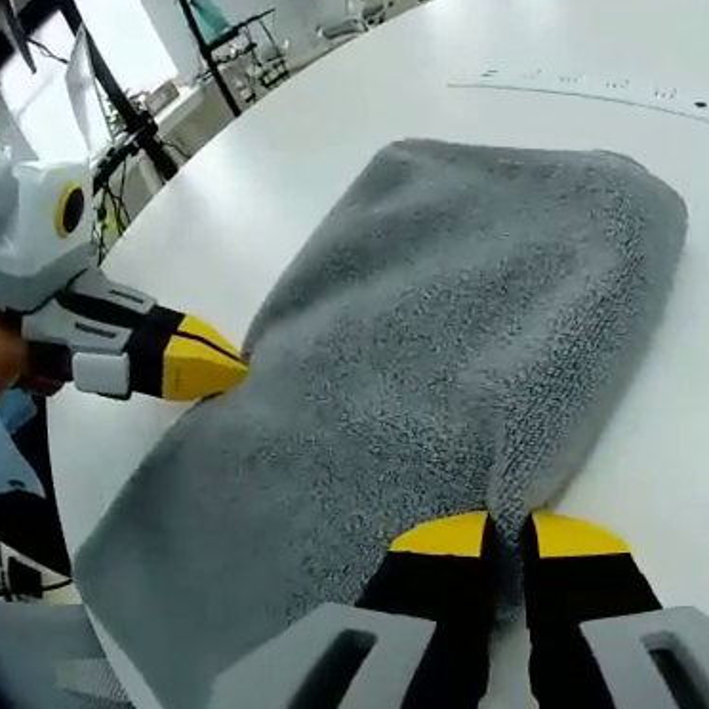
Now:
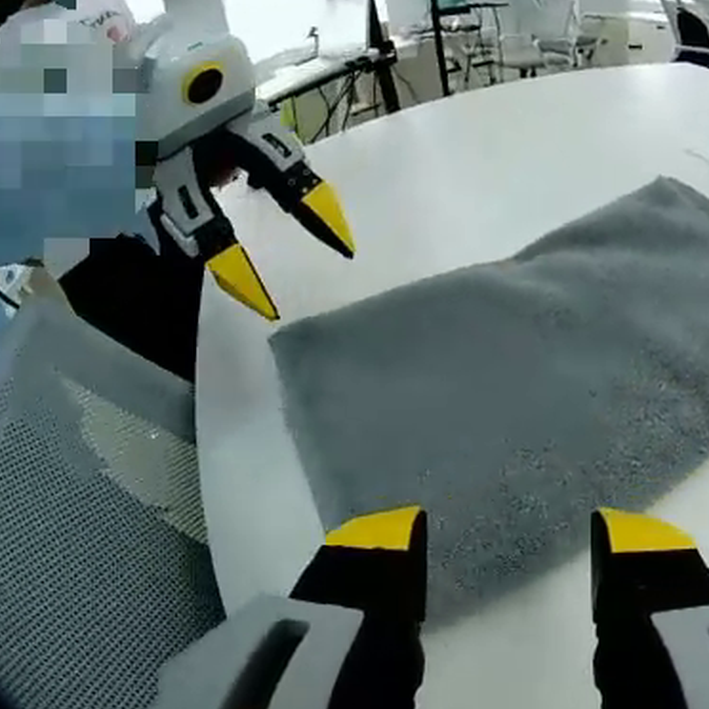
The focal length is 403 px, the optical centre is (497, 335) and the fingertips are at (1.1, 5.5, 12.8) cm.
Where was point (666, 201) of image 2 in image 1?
[394, 181]
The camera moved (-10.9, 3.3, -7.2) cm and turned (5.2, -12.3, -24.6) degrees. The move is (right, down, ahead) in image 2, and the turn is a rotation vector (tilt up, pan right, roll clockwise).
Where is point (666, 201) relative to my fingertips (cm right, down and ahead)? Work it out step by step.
Match in image 1: (394, 181)
Lens distortion: too large to triangulate
Depth by eye ≈ 29.7 cm
Right of the camera ≈ 13.8 cm
Down from the camera ≈ -11.0 cm
From the fingertips = (right, down, depth) − fingertips = (13.8, -11.0, 29.7) − (1.1, 5.5, 12.8) = (12.7, -16.5, 16.9) cm
Between the fingers? no
